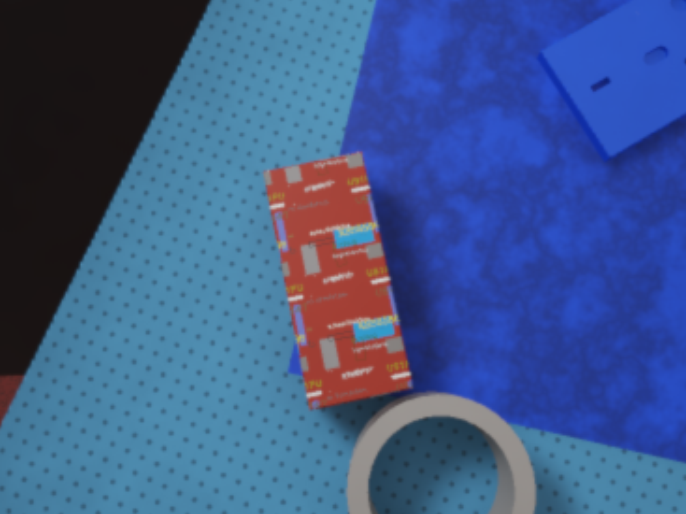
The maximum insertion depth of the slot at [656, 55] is 4 mm.
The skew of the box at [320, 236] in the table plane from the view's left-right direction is 78 degrees.
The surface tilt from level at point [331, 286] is 0 degrees.
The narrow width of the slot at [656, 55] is 9 mm.
